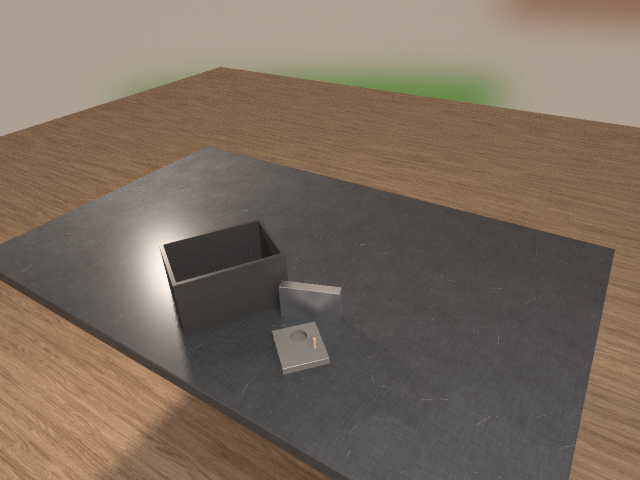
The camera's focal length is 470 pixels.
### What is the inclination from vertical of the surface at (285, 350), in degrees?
90°

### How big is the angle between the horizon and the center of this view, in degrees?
33°

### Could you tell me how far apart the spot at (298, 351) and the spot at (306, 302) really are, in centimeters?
10.0 centimeters

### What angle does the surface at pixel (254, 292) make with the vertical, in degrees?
0°

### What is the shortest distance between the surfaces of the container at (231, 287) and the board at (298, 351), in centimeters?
7.0 centimeters

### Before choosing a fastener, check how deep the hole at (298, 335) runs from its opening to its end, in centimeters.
1.0 centimeters

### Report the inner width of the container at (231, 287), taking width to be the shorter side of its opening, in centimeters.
13.4 centimeters

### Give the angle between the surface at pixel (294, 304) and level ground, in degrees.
90°

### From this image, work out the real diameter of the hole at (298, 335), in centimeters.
3.2 centimeters

